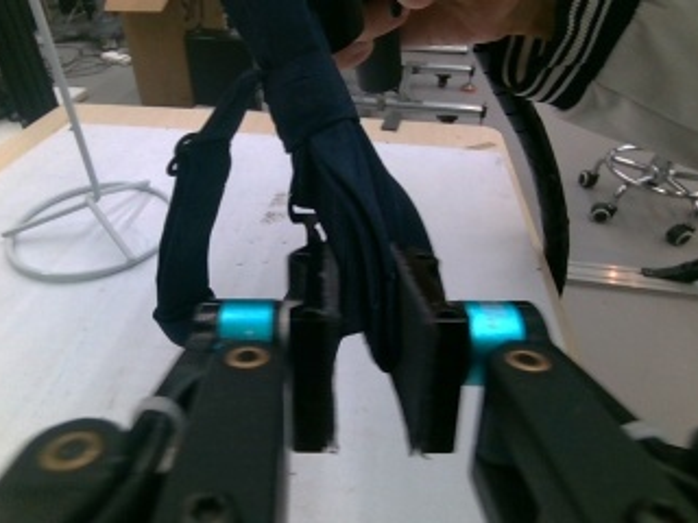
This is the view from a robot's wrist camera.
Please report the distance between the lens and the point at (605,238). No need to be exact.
around 60 inches
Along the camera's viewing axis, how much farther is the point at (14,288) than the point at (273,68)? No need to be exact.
around 9 inches
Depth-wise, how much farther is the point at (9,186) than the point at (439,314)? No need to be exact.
around 14 inches
